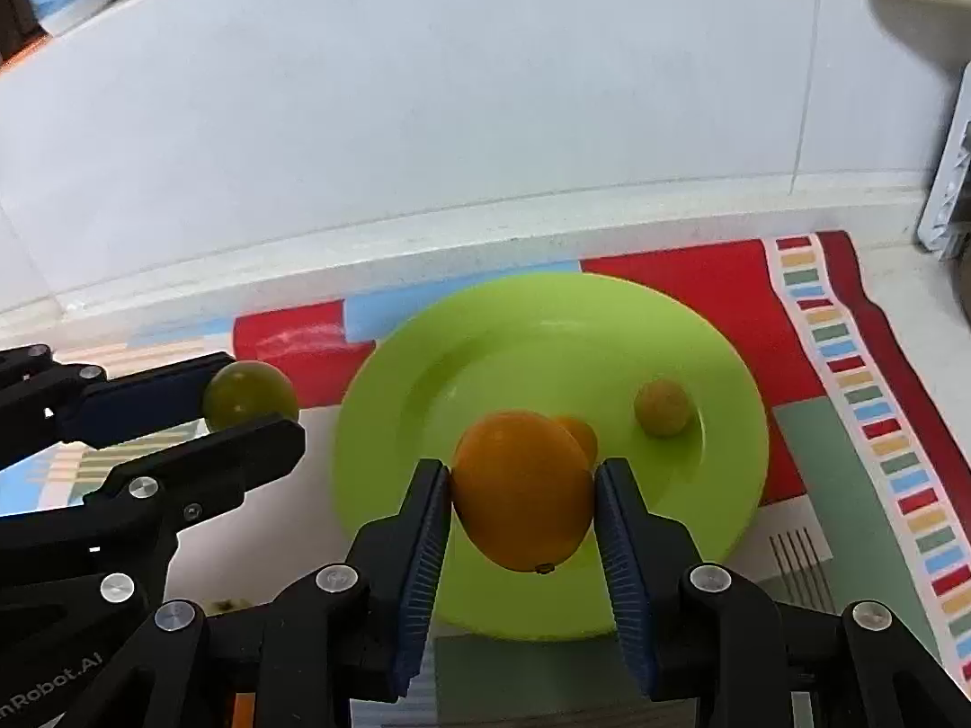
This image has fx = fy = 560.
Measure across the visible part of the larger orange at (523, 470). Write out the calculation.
True span ≈ 3.5 cm
Endpoints: (517, 572), (527, 411)
Span in the image = √((527 − 517)² + (572 − 411)²) = 161 px
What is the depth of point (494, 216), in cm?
34.4
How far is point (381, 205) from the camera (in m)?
0.334
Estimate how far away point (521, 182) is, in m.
0.334
